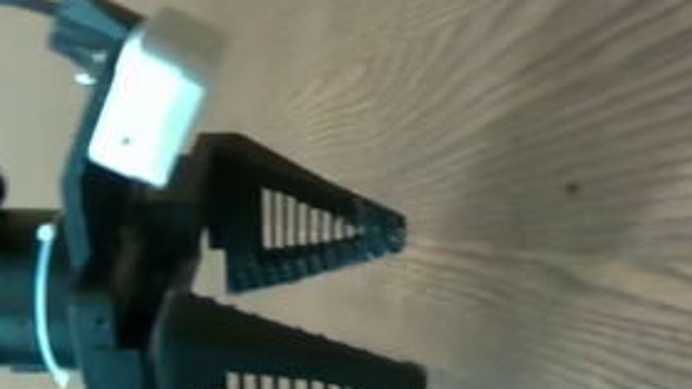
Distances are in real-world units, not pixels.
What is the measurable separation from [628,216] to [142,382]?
0.20 meters

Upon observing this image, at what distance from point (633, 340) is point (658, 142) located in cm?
7.5

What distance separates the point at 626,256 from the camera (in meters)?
0.32

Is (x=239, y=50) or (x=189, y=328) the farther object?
(x=239, y=50)

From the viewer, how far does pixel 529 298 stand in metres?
0.38

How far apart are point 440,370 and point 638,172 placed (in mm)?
177

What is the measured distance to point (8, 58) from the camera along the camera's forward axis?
91.9 cm

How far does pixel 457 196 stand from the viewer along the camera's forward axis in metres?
0.44

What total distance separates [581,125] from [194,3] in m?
0.73

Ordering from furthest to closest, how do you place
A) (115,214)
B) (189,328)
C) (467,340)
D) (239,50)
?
(239,50), (467,340), (115,214), (189,328)

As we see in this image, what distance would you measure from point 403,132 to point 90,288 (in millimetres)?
317

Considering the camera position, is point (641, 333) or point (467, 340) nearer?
point (641, 333)

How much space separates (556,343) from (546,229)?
5.1 centimetres

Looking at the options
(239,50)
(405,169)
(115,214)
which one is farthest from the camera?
(239,50)

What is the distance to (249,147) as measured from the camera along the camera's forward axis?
310 millimetres

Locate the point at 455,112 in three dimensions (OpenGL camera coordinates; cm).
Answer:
(5.8, 4.3, -45.2)

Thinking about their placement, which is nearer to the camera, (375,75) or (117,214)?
(117,214)

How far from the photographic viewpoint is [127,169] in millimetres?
221

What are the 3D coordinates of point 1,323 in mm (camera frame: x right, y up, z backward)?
(-109, -40, -242)

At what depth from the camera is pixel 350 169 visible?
0.58 metres

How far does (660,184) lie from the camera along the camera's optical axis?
31.0 centimetres

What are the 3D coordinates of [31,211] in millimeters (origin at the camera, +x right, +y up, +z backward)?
(-104, -6, -257)

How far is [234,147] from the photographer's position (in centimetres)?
30.8
